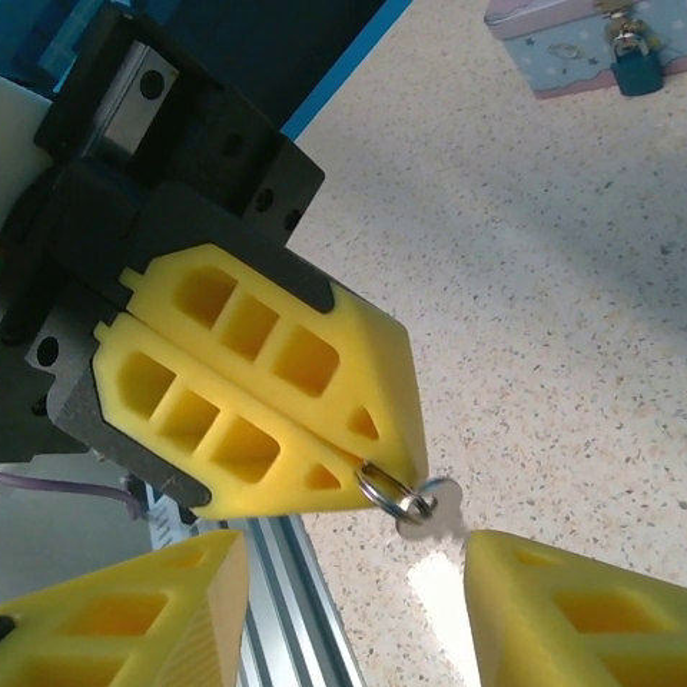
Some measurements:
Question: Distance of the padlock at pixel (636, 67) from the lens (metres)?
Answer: 0.339 m

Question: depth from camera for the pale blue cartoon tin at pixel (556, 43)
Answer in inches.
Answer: 14.1 in

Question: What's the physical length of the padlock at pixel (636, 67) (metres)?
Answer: 0.042 m

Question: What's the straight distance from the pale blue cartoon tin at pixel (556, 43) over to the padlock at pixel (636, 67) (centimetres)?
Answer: 5.3 cm

